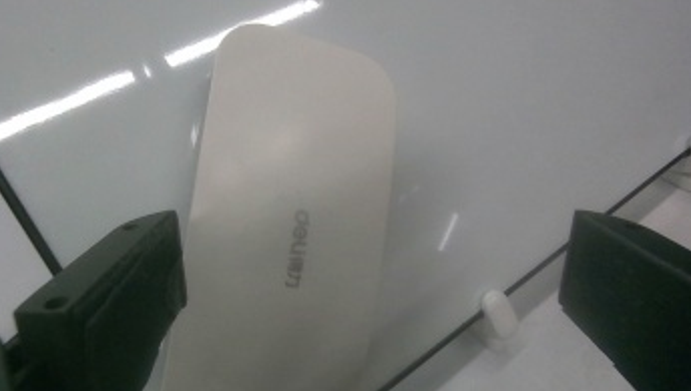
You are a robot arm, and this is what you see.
Input: Estimate the real-world distance between pixel [537, 153] and pixel [463, 321].
Output: It's about 8.7 cm.
Input: Seen from the camera, which is farther off, pixel [571, 333] or pixel [643, 259]?
Output: Pixel [571, 333] is the farther one.
Input: What's the z-distance of pixel [571, 97] from the camera?
Output: I'd say 21.9 cm.
Input: Which one is more in the foreground, pixel [673, 155] or pixel [463, 321]?
Output: Pixel [463, 321], I think.
Input: Depth of pixel [537, 153] from the viewer?
Output: Roughly 21.0 cm.
Input: Depth reading at pixel [157, 5]?
Output: The camera is 14.0 cm from pixel [157, 5].
Input: In the actual world, pixel [643, 259] is how far from pixel [571, 333]?
Output: roughly 15.9 cm
Input: How far is pixel [673, 155] from pixel [571, 97]?
Output: About 8.6 cm.
